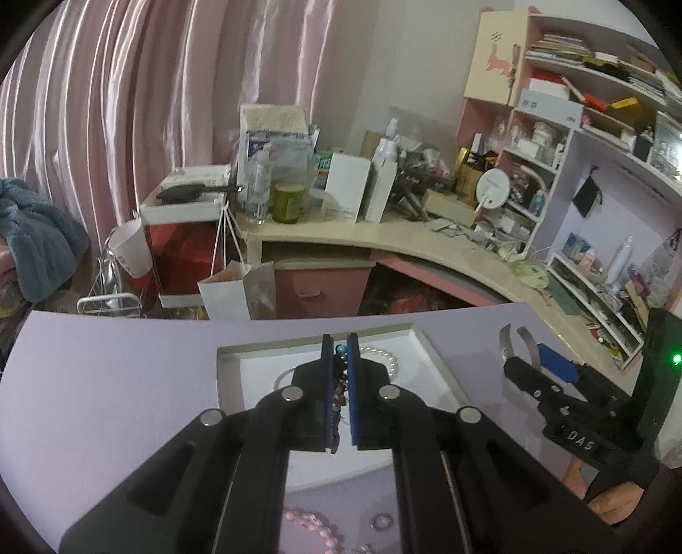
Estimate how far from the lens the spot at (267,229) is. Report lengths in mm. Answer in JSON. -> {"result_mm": 619}
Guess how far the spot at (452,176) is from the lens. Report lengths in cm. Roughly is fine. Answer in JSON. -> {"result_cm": 101}
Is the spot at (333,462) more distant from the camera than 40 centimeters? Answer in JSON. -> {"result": false}
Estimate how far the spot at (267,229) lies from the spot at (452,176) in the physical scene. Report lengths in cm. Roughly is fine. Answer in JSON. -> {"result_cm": 85}
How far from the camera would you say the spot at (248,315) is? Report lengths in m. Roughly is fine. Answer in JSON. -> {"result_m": 0.60}
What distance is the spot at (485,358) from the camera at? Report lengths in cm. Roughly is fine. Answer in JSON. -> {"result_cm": 40}
